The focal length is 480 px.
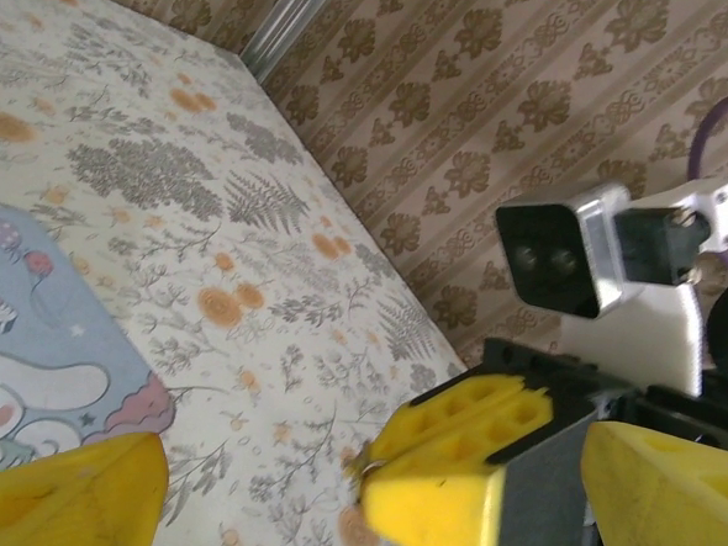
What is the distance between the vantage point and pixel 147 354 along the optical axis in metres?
0.316

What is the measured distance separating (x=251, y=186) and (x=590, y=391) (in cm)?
47.3

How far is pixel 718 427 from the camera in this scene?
13.2cm

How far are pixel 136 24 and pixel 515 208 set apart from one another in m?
0.625

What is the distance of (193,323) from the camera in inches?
14.19

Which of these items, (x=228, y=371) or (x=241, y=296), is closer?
(x=228, y=371)

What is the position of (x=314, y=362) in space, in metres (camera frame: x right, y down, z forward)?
(-0.045, 0.081, 0.433)

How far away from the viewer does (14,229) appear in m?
0.216

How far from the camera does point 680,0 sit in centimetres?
55.7

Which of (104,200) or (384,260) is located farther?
(384,260)

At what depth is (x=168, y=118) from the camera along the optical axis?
516 millimetres

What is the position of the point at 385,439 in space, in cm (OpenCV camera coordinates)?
(0.7, 5.2, 15.0)

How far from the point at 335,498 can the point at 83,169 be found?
1.054 ft

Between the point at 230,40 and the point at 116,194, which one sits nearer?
the point at 116,194

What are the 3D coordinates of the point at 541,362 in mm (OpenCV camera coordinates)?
(65, 33, 176)

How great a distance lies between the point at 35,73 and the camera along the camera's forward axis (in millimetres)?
410

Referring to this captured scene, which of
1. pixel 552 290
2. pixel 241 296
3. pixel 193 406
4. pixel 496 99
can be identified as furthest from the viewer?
pixel 496 99

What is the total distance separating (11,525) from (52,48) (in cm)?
52.0

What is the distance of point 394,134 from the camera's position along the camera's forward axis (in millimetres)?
738

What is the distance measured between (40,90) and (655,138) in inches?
25.69

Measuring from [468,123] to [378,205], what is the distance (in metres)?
0.182

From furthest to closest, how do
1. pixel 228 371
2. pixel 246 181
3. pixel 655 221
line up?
pixel 246 181 → pixel 228 371 → pixel 655 221

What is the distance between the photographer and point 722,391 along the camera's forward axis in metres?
0.176
